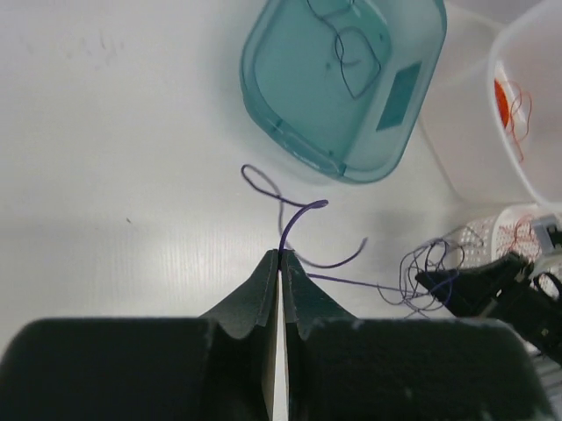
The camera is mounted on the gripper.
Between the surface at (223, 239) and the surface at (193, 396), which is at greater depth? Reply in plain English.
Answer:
Between the surface at (223, 239) and the surface at (193, 396), the one lying at greater depth is the surface at (223, 239).
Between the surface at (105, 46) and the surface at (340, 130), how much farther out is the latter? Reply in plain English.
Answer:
The depth offset of the surface at (340, 130) relative to the surface at (105, 46) is 135mm.
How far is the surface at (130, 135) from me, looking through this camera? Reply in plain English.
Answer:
Along the camera's viewing axis, the surface at (130, 135) is 399mm out.
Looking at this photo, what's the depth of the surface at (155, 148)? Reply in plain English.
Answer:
The depth of the surface at (155, 148) is 411mm.
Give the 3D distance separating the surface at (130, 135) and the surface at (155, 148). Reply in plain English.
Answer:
Straight-line distance, the surface at (130, 135) to the surface at (155, 148): 31mm.
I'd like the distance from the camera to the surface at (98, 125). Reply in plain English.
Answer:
From the viewpoint of this photo, the surface at (98, 125) is 386mm away.
